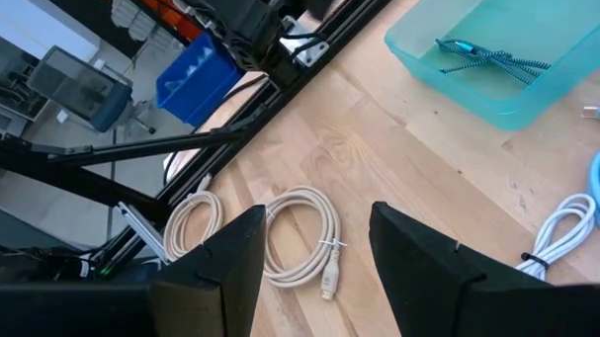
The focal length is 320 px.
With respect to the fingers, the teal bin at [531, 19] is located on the right.
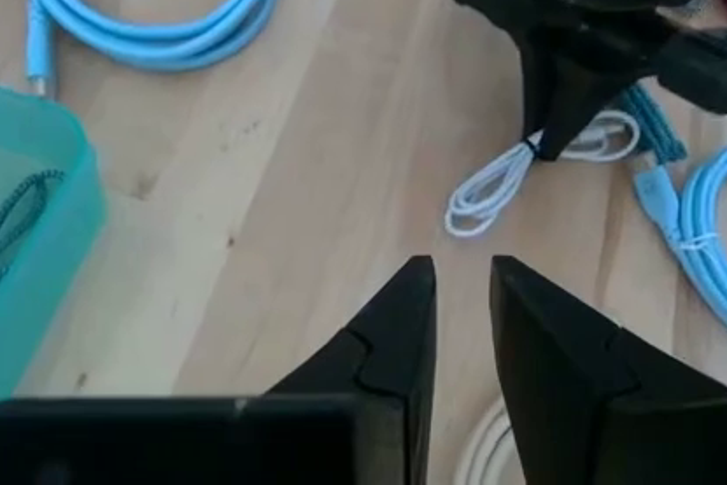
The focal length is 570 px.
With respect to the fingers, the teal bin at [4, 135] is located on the left.
